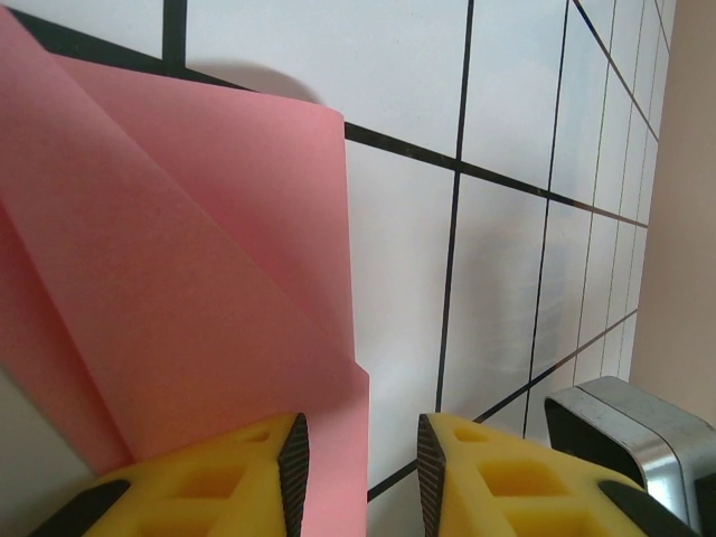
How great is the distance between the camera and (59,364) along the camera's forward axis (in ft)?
0.206

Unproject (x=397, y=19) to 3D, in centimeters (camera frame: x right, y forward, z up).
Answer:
(1.1, 11.4, 6.6)

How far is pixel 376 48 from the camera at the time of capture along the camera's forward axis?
0.358 feet

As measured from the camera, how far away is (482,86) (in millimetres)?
156

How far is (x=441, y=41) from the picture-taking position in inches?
5.19

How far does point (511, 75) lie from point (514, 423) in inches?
6.39

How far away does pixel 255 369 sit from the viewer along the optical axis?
89mm

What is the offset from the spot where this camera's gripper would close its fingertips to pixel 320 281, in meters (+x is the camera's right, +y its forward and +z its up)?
(-0.009, 0.008, 0.032)

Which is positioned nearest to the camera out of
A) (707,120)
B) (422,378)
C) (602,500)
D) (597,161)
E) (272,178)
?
(602,500)

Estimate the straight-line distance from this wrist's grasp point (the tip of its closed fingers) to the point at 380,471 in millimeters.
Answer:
47

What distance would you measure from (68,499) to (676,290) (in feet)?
2.214

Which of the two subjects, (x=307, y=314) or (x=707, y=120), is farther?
(x=707, y=120)

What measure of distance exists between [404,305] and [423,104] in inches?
2.32

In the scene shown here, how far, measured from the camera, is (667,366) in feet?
1.881

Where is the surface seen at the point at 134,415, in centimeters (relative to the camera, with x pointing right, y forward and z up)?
(-3.6, 7.1, -2.3)

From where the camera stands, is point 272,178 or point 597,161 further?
point 597,161

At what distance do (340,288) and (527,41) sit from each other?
0.145 metres

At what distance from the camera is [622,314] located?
451 millimetres

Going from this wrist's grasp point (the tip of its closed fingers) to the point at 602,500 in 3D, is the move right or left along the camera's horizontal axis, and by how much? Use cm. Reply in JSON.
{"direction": "right", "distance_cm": 3.2}

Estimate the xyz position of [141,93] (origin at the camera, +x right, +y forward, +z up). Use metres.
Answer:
(-0.033, 0.068, 0.027)

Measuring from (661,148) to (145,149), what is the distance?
2.175 ft

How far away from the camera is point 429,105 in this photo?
0.130m

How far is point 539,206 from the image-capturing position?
0.709 feet

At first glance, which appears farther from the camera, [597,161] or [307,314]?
[597,161]

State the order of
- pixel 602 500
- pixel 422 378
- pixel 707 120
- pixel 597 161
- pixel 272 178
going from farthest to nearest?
1. pixel 707 120
2. pixel 597 161
3. pixel 422 378
4. pixel 272 178
5. pixel 602 500

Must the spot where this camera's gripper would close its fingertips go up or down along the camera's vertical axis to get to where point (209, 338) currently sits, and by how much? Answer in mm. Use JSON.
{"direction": "up", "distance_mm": 22}

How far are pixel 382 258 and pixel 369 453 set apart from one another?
5.6 cm
